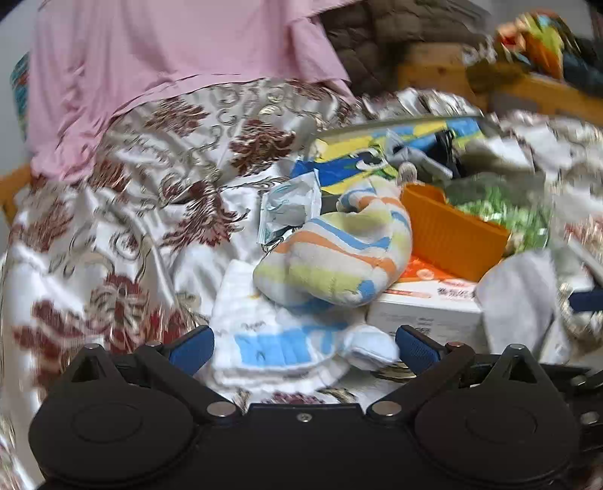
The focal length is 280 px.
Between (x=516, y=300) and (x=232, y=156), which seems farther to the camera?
(x=232, y=156)

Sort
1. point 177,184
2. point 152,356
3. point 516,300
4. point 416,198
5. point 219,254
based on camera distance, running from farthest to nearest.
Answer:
point 177,184 > point 219,254 > point 416,198 > point 516,300 > point 152,356

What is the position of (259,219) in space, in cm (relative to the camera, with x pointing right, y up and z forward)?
(-5.8, 5.2, 35.3)

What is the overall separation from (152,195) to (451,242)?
0.46 meters

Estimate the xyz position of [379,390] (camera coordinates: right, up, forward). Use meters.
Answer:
(0.042, -0.073, 0.143)

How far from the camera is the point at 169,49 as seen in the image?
68.3 cm

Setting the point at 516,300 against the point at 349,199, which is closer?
the point at 516,300

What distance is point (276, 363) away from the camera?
0.16m

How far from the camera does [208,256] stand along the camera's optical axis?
0.26 meters

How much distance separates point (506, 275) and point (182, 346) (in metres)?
0.19

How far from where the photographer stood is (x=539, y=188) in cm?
27.4

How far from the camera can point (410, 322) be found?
0.547ft

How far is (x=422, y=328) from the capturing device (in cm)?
16.7

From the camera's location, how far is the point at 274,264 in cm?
19.4

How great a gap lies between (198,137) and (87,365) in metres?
0.59

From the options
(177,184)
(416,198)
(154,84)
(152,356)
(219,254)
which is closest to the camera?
(152,356)

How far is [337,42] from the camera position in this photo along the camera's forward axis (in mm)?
714

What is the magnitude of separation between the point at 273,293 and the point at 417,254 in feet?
0.37

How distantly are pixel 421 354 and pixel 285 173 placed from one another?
43.4 cm

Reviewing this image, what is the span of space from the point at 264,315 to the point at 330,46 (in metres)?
0.87

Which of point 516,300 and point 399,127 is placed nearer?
point 516,300

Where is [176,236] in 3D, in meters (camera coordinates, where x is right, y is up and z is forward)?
(-0.172, 0.033, 0.351)

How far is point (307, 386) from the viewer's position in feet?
0.50
